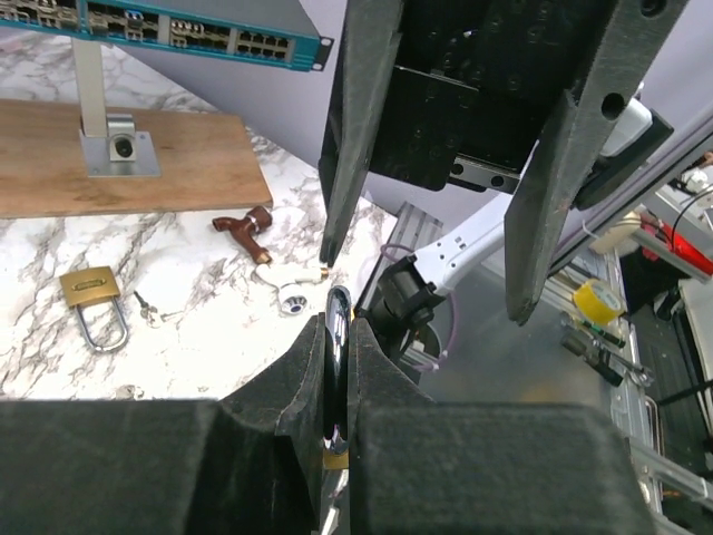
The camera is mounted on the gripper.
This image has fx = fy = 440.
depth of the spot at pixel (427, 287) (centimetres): 56.5
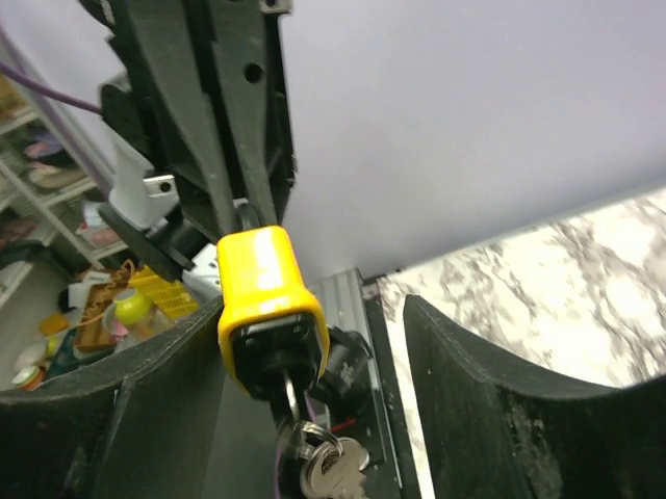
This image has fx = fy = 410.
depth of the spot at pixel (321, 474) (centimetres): 10.9
